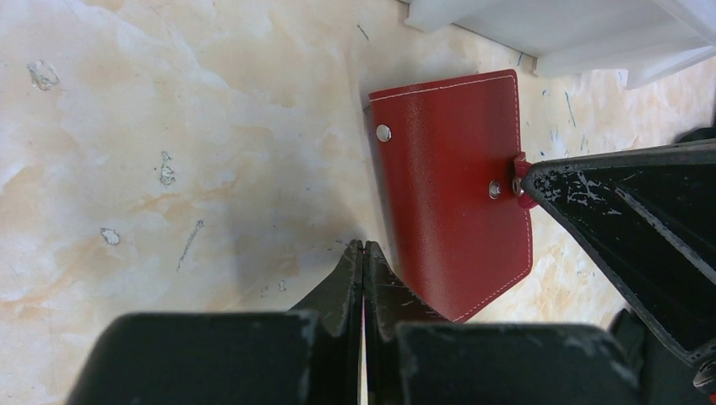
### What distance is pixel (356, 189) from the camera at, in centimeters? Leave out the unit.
15.2

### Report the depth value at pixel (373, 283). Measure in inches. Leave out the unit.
4.0

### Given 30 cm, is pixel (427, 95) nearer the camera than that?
Yes

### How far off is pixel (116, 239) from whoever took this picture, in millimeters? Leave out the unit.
110

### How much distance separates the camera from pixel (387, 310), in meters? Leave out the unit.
0.083

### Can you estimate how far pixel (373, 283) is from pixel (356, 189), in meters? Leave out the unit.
0.059

